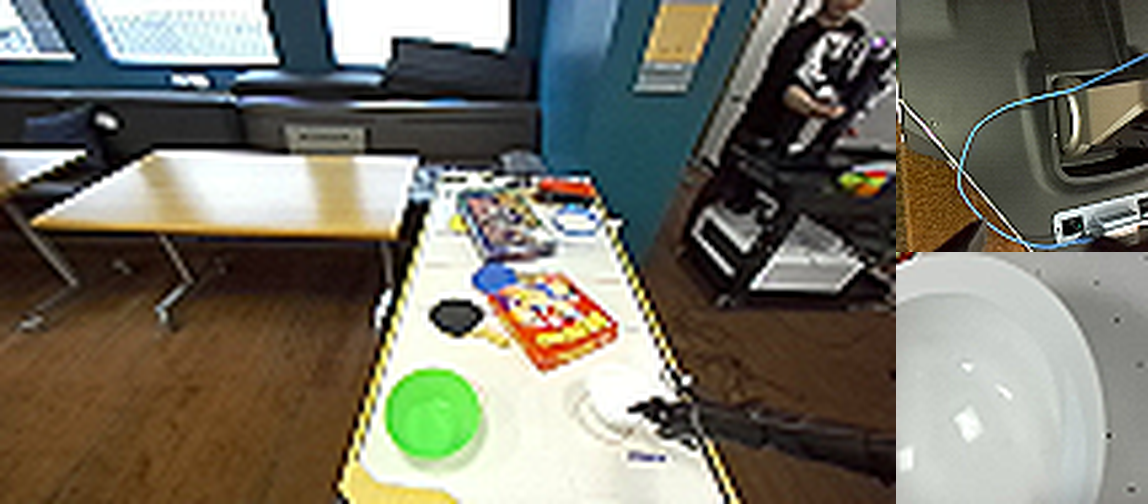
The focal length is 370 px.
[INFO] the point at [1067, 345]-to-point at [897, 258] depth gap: 5.6 inches
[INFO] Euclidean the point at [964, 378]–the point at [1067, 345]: 3.2 inches
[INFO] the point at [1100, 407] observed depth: 4.0 inches
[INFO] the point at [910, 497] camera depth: 7.0 inches
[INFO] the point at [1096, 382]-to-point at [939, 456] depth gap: 3.1 inches
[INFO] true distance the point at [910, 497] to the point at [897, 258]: 6.4 inches
